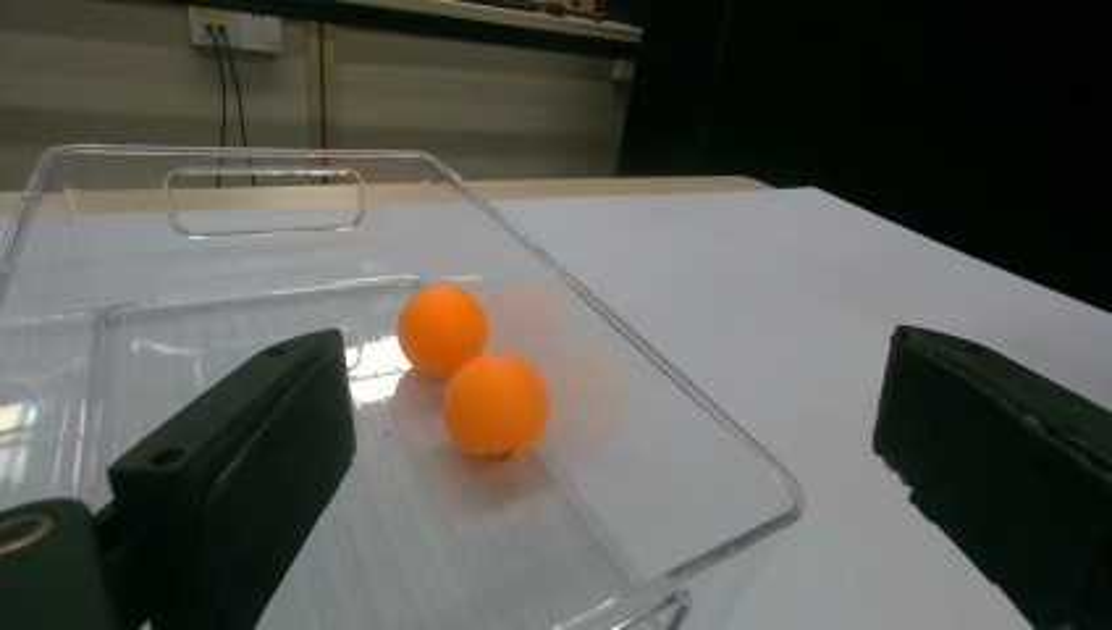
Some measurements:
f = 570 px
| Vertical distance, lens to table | 17.6 centimetres |
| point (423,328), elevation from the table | 3.8 centimetres |
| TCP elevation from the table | 11.2 centimetres |
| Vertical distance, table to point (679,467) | 5.6 centimetres |
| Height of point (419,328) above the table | 3.7 centimetres |
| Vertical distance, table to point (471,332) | 3.7 centimetres |
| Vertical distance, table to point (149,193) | 5.8 centimetres |
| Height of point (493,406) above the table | 3.7 centimetres |
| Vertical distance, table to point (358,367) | 0.0 centimetres |
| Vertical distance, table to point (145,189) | 6.0 centimetres |
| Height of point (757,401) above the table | 0.0 centimetres |
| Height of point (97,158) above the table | 7.4 centimetres |
